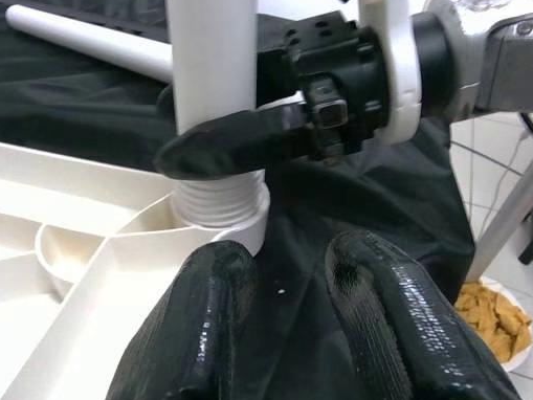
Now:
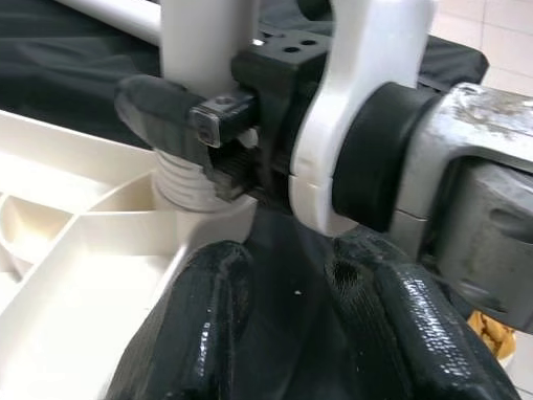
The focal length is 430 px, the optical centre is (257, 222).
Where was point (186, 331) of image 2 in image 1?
on the gripper
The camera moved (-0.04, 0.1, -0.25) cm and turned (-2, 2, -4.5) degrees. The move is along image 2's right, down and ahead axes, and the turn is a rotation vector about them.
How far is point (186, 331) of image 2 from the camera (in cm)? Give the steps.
In image 1: it moves with the camera, so can't triangulate
Estimated depth: about 6.4 cm
